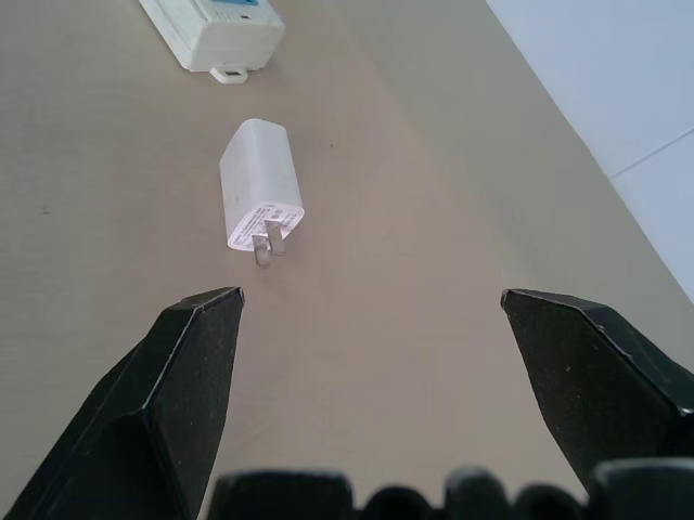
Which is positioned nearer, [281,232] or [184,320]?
[184,320]

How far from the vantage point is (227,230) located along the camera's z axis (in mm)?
195

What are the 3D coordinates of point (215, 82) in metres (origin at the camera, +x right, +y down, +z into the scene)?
(-0.070, -0.099, 0.236)

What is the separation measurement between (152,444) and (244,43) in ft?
0.72

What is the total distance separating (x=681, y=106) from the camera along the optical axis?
514 mm

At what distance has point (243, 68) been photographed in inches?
9.49

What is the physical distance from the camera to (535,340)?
0.289 feet

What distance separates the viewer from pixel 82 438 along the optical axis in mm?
56

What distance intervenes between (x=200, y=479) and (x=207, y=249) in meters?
0.14

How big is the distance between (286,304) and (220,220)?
0.170 ft

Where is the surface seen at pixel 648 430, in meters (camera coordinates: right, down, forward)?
(0.044, 0.024, 0.060)

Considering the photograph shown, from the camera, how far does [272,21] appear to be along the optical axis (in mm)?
225

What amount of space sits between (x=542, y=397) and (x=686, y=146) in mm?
599

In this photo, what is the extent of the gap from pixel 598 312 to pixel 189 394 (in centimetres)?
7.0

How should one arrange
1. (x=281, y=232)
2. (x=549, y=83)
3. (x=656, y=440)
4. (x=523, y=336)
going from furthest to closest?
1. (x=549, y=83)
2. (x=281, y=232)
3. (x=523, y=336)
4. (x=656, y=440)

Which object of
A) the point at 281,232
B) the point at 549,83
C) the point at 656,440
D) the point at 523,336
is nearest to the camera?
the point at 656,440

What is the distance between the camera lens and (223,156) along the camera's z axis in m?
0.20

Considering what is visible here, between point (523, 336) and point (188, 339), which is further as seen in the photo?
point (523, 336)

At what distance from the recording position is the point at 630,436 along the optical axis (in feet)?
0.21

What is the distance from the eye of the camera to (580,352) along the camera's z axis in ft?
0.24

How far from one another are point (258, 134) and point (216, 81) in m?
0.07

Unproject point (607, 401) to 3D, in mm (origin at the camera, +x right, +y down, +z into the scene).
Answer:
(42, 23, 67)
